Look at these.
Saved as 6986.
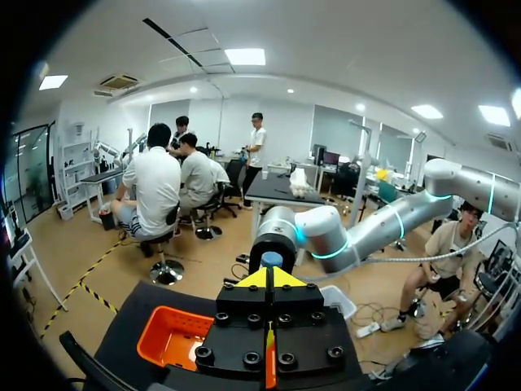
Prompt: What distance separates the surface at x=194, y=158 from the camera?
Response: about 1.74 metres

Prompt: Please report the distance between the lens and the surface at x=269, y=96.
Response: about 4.05 metres

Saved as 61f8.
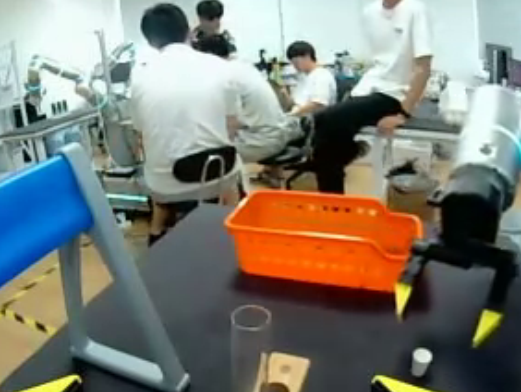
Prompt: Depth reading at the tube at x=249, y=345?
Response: about 0.19 metres

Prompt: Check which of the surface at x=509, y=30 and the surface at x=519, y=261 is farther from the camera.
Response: the surface at x=509, y=30

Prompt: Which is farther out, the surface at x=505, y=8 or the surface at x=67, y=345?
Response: the surface at x=505, y=8

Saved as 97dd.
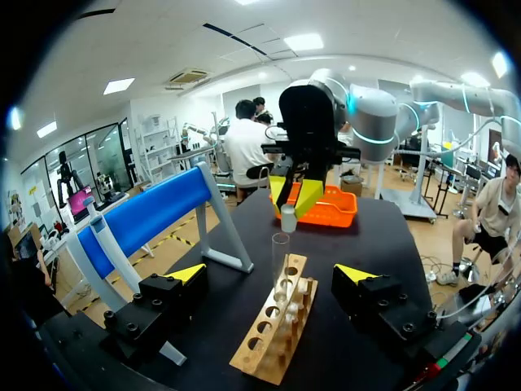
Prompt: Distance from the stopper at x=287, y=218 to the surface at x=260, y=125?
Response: about 1.59 metres

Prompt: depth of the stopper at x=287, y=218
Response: about 0.17 metres

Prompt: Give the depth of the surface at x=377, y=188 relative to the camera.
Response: about 1.65 metres

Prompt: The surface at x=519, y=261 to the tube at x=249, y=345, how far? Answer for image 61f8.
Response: about 0.63 metres

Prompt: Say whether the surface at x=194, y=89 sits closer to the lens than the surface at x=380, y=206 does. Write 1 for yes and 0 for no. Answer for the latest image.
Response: 0

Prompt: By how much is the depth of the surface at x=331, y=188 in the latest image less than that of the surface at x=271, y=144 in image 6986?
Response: 4.08 metres

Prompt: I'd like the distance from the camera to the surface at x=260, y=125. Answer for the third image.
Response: about 1.56 metres

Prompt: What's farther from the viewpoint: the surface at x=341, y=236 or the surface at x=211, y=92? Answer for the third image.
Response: the surface at x=211, y=92

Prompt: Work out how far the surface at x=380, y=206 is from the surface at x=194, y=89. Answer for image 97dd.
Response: about 5.25 metres

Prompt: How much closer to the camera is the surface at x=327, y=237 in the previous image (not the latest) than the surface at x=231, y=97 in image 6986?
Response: 3.67 metres

